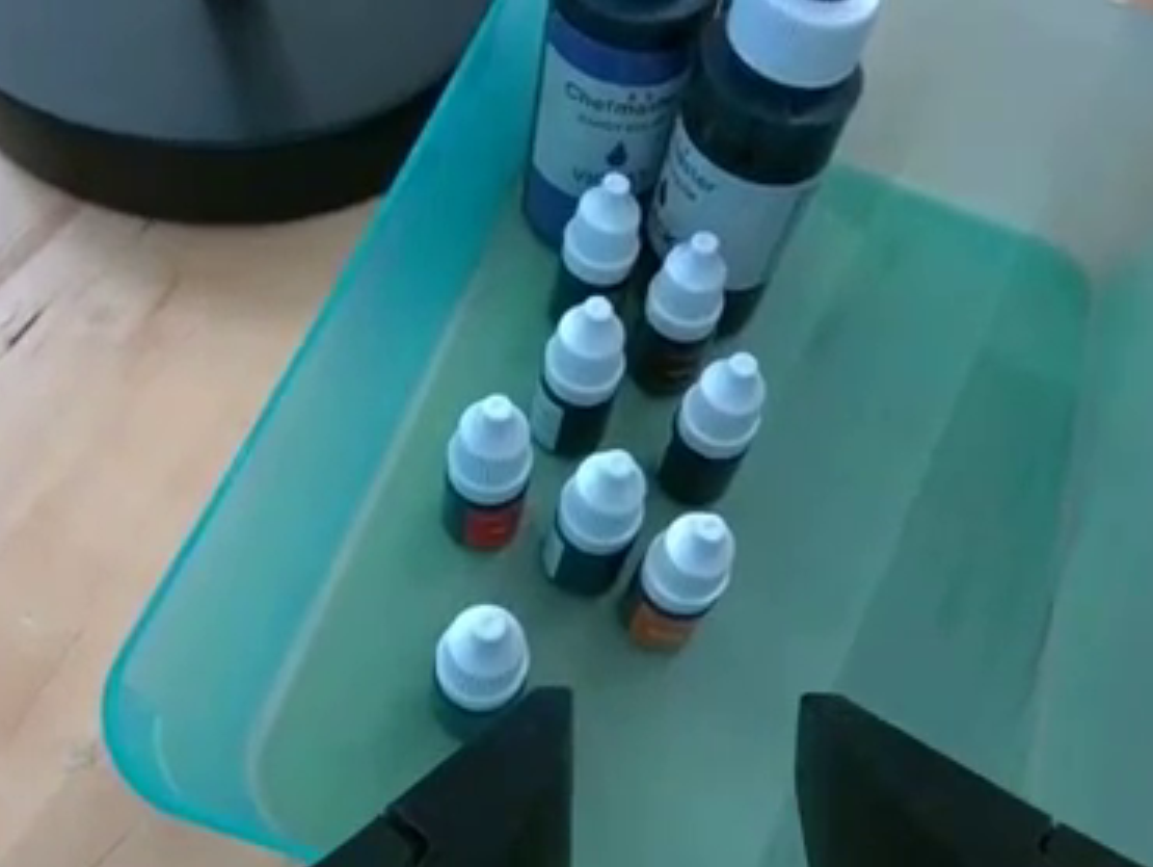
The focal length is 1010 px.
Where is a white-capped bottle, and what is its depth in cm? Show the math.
Position in the image: (581, 382)
Opposite edges: (543, 364), (617, 389)
Size in pixels = sqrt((617 - 543)^2 + (389 - 364)^2) = 78 px
Actual size ≈ 1.7 cm
Distance = focal length * actual size / size in pixels = 1010 * 1.7 / 78 = 22.0 cm
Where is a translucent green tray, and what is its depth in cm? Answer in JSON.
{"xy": [1001, 500], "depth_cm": 26.8}
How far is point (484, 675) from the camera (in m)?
0.194
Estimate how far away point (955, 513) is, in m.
0.265
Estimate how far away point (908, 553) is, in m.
0.258
